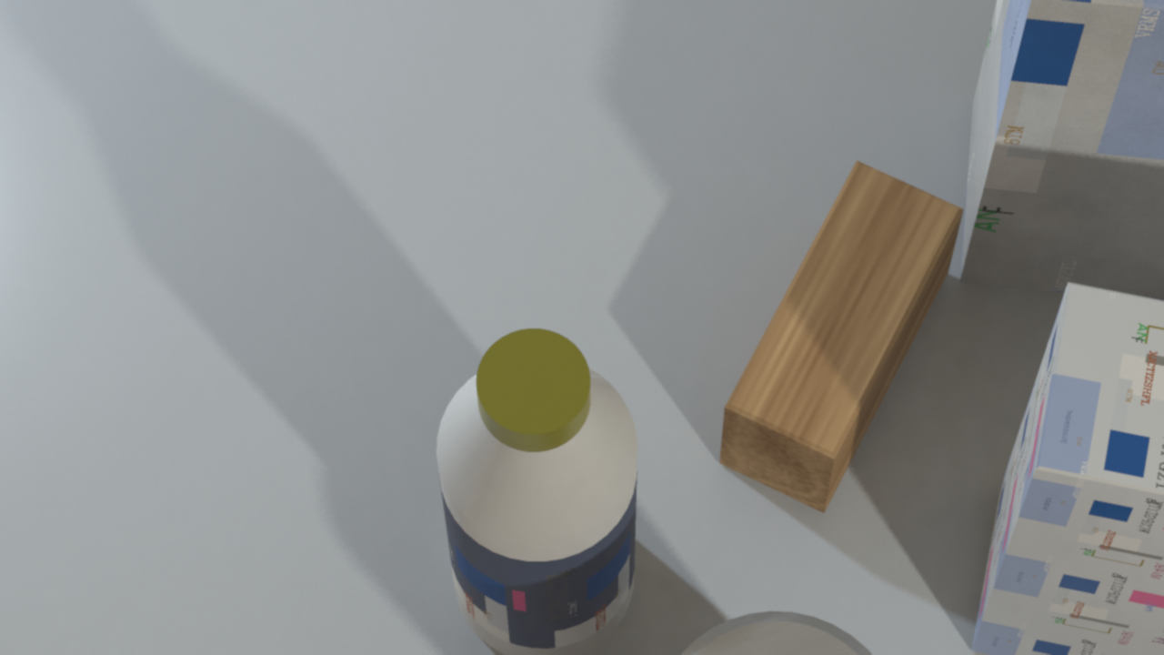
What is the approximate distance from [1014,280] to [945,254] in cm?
3.9

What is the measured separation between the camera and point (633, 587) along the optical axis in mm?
989

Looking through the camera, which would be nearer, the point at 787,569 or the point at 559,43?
the point at 787,569

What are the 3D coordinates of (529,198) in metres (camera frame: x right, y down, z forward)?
(-0.017, -0.042, 1.041)

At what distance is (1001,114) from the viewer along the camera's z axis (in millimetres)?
920

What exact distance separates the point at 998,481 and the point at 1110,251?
0.260 feet

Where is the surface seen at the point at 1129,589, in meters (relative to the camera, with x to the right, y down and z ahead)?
(0.153, 0.073, 0.900)

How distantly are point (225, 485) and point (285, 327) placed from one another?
56mm

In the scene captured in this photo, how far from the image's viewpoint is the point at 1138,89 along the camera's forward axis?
895mm

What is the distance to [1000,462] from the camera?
100.4cm

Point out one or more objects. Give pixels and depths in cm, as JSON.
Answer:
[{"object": "bottle", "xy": [539, 498], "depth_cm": 86.5}]

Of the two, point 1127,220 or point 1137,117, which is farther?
point 1127,220

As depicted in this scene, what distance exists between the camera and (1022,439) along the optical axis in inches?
36.45

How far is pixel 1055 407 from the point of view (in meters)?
0.840

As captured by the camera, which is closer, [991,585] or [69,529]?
[991,585]

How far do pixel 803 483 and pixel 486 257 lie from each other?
0.427 feet

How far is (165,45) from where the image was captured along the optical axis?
106.3 centimetres

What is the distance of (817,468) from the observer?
967 mm
